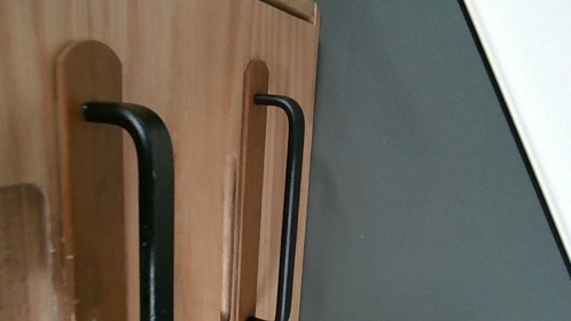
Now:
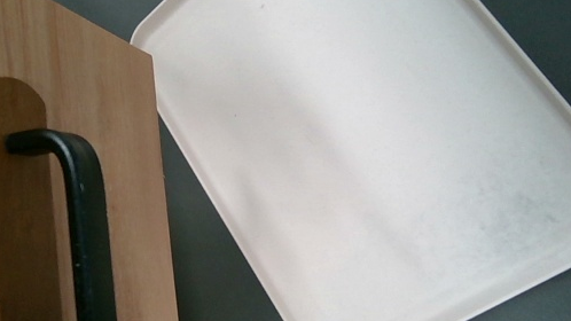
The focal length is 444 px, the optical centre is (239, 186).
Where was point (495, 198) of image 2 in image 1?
out of view
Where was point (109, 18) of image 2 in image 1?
out of view
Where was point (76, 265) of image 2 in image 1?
moved
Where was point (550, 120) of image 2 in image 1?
out of view
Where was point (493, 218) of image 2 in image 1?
out of view
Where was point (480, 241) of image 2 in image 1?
out of view
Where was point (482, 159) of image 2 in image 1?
out of view
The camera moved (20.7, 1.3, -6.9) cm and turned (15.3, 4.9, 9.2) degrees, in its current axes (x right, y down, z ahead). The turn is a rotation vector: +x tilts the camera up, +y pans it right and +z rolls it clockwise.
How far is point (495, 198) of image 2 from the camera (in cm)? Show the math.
Same point in image 1: out of view, so can't triangulate
Depth by eye ≈ 33.1 cm
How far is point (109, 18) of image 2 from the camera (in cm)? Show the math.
Same point in image 1: out of view, so can't triangulate
Depth by eye ≈ 46.8 cm
